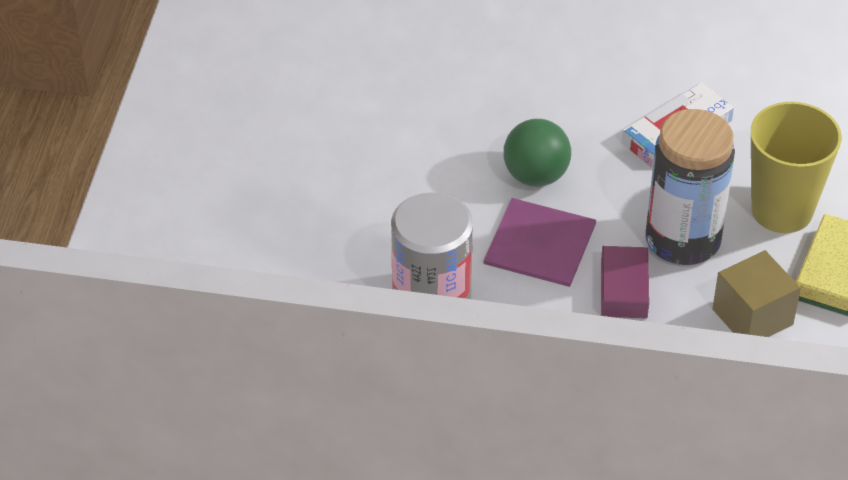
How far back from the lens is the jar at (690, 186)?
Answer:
6.5 ft.
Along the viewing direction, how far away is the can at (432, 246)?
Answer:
6.3 ft.
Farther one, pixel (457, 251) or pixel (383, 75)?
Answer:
Pixel (383, 75).
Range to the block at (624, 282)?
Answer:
6.6 ft.
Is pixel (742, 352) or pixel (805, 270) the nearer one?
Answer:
Pixel (742, 352).
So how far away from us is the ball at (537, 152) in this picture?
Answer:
6.8 ft.
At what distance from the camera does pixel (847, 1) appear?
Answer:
7.6 ft.
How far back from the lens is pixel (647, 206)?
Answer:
6.9 ft.
